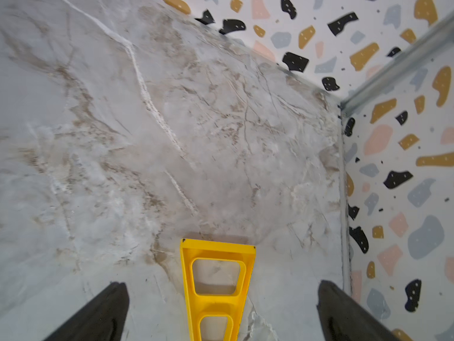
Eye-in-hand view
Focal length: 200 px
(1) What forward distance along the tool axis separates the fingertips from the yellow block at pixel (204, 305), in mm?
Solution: Only counting the approach direction, the yellow block at pixel (204, 305) is forward of the fingertip plane by 76 mm.
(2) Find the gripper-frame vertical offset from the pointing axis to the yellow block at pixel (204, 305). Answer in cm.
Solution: The TCP, moving up or down in the gripper's own frame to center on the yellow block at pixel (204, 305), needs to go 13 cm down.
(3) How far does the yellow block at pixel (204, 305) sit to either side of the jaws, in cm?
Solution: Measured left/right from the fingertips, the yellow block at pixel (204, 305) sits 2 cm left.
